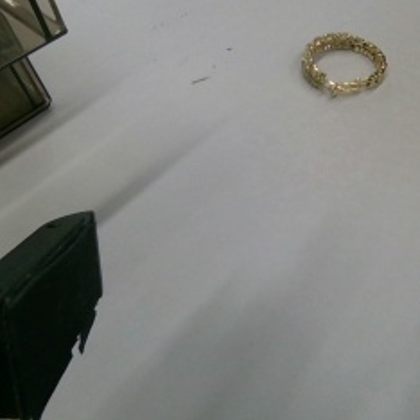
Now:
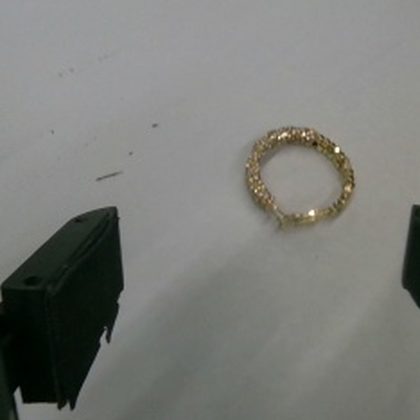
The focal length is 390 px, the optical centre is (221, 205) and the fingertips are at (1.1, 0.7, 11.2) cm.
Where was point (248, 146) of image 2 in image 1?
[302, 52]
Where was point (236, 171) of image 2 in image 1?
[294, 68]
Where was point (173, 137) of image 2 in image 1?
[243, 54]
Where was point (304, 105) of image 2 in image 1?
[342, 25]
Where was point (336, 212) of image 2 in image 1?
[375, 83]
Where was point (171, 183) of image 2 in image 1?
[246, 80]
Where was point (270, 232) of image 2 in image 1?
[324, 101]
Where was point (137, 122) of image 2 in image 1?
[215, 49]
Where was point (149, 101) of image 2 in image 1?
[222, 36]
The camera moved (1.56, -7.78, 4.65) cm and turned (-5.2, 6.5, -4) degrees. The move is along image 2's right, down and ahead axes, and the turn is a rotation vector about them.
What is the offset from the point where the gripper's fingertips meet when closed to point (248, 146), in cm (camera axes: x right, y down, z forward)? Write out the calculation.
Same point in image 1: (302, 52)
Lens distortion: small
With the camera's turn undone = (302, 52) rotated by (5.2, -6.5, 4) degrees = (271, 18)
Disparity in y = 18 - 146 = -128 px
Pixels from centre = 18 - 205 = -187 px
Depth = (focal length * move down - pixels from centre * move ahead) / disparity = (390 * (-7.78) - (-187) * 4.65) / (-128) = (-3034.2 - (-869.55)) / (-128) = -2164.65 / (-128) = 16.9 cm
Right of the camera = (x - centre x) * depth / focal length = (248 - 221) * 16.9 / 390 = 1.2 cm
Down from the camera = (y - centre y) * depth / focal length = (146 - 205) * 16.9 / 390 = -2.6 cm
From the fingertips = (right, down, depth) - fingertips = (1.2, -2.6, 16.9) - (1.1, 0.7, 11.2) = (0.1, -3.3, 5.7) cm
If I closed now, would that point be between the fingertips? no
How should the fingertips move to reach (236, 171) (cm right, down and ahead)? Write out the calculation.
Same point in image 1: (294, 68)
Lens distortion: small
With the camera's turn undone = (294, 68) rotated by (5.2, -6.5, 4) degrees = (262, 34)
Disparity in y = 34 - 171 = -137 px
Pixels from centre = 34 - 205 = -171 px
Depth = (focal length * move down - pixels from centre * move ahead) / disparity = (390 * (-7.78) - (-171) * 4.65) / (-137) = (-3034.2 - (-795.15)) / (-137) = -2239.05 / (-137) = 16.3 cm
Right of the camera = (x - centre x) * depth / focal length = (236 - 221) * 16.3 / 390 = 0.6 cm
Down from the camera = (y - centre y) * depth / focal length = (171 - 205) * 16.3 / 390 = -1.4 cm
From the fingertips = (right, down, depth) - fingertips = (0.6, -1.4, 16.3) - (1.1, 0.7, 11.2) = (-0.5, -2.1, 5.1) cm
If I closed now, would that point be between the fingertips? no
